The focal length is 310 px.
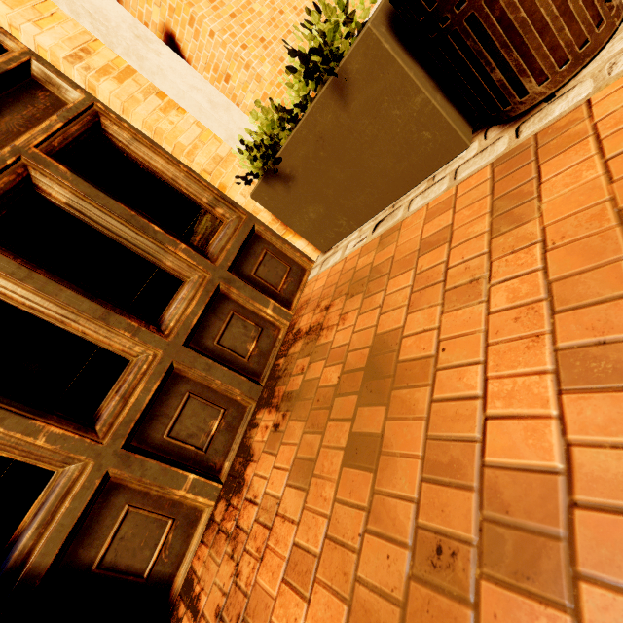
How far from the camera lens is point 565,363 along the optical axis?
2.83 feet

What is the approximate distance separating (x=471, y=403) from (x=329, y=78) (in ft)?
5.96

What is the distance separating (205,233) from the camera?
9.24 ft

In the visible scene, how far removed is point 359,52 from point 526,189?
107 centimetres

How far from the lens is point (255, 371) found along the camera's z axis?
261 centimetres

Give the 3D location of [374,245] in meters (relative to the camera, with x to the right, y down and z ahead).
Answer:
(0.45, -0.48, 2.26)

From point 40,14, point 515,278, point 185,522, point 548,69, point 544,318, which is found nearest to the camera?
point 544,318

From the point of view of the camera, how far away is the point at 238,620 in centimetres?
134

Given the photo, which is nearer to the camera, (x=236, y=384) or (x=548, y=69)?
(x=548, y=69)

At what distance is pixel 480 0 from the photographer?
4.08 ft

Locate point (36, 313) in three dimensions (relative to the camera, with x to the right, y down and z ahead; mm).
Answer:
(-1735, 15, 1966)

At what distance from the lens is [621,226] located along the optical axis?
37.1 inches

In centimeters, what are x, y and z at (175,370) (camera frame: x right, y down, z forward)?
(-99, 43, 227)

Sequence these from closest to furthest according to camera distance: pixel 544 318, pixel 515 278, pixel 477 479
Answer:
pixel 477 479
pixel 544 318
pixel 515 278

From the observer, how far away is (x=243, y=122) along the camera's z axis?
285 centimetres

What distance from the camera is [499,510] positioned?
31.5 inches

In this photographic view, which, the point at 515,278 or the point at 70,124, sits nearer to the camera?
the point at 515,278

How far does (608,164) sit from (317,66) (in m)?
1.44

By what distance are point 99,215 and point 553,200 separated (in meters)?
2.71

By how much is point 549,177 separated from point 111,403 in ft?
8.65

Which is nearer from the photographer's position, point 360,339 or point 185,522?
point 360,339

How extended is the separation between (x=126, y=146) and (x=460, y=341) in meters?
2.93

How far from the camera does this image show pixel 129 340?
7.04 ft
